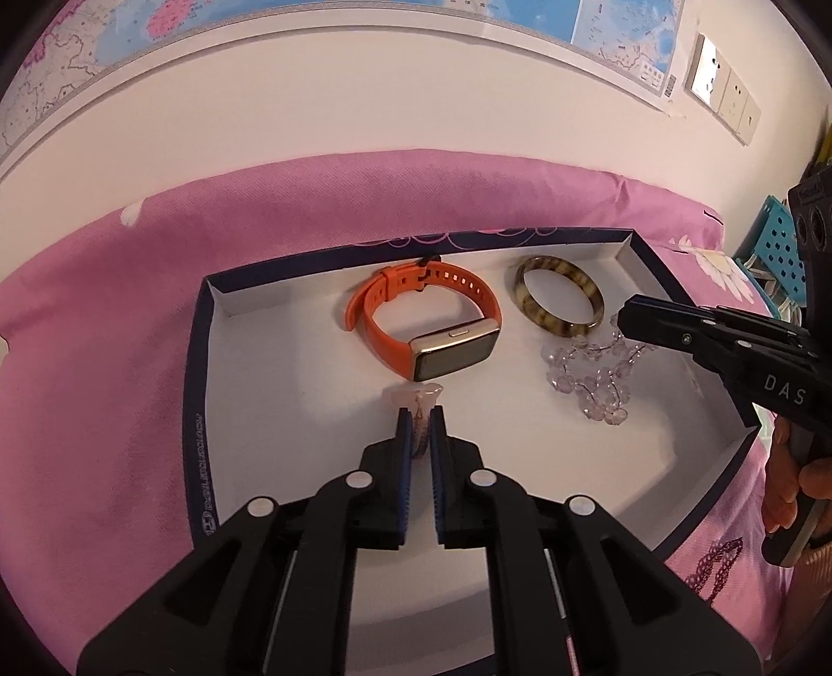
Is the breadth of the orange smartwatch smaller than 5 cm? True or false? false
